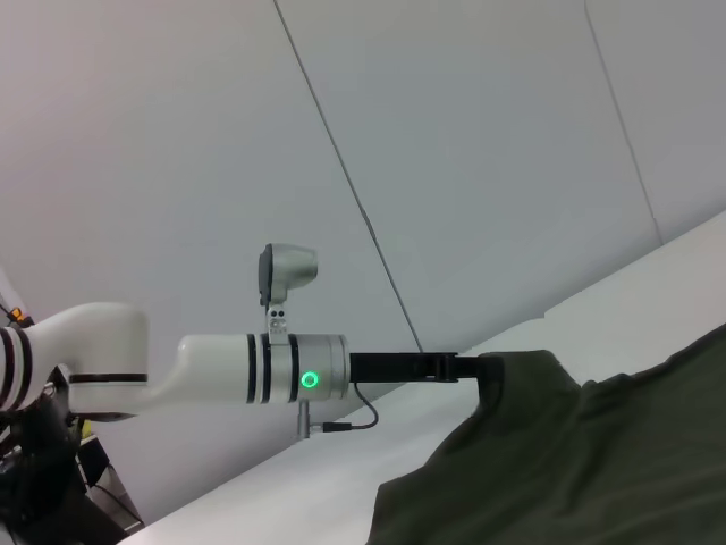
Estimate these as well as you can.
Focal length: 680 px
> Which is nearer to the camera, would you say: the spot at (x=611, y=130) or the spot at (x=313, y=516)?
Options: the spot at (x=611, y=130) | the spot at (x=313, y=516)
the spot at (x=313, y=516)
